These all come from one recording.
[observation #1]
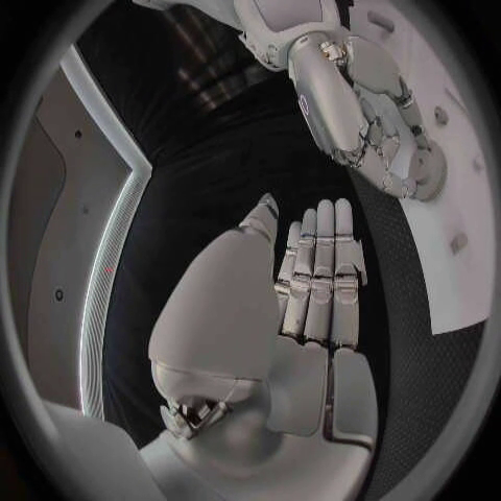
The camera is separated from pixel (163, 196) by 120.1cm.
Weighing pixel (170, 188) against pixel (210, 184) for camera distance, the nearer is pixel (210, 184).
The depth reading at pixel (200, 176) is 110.8cm.
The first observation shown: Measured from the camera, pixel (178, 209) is 106.9cm away.
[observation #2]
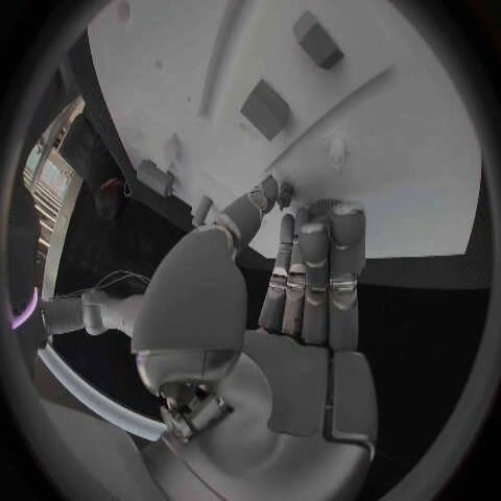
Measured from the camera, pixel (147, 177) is 17.1cm away.
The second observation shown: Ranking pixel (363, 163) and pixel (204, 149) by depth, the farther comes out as pixel (204, 149).
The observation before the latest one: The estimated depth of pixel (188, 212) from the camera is 101.8cm.
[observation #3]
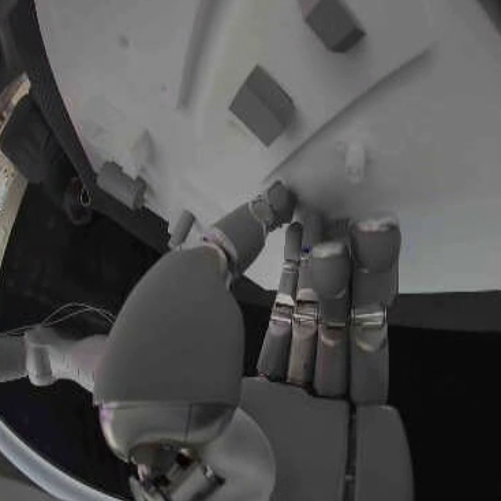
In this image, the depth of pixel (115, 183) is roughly 18.3cm.
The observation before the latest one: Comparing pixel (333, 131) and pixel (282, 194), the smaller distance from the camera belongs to pixel (333, 131).
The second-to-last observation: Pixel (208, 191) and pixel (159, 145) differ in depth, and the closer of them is pixel (159, 145).
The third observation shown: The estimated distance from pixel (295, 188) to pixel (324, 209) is 2.5cm.
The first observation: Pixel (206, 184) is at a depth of 105.2cm.
